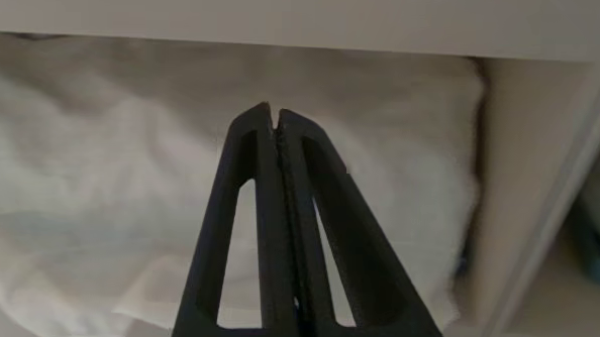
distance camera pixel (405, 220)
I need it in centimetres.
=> Depth: 79.5 cm.
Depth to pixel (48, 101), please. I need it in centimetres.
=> Roughly 78.6 cm from the viewpoint.
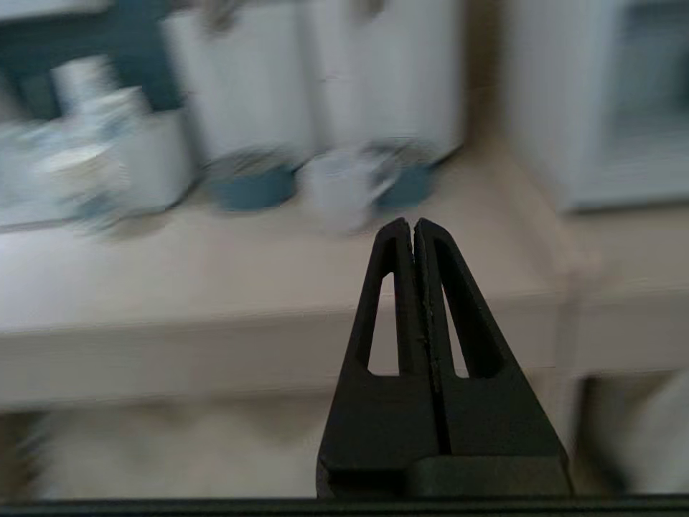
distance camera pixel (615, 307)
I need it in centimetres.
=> Depth: 38.8 cm.
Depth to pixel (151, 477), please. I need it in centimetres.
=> Roughly 72.4 cm from the viewpoint.
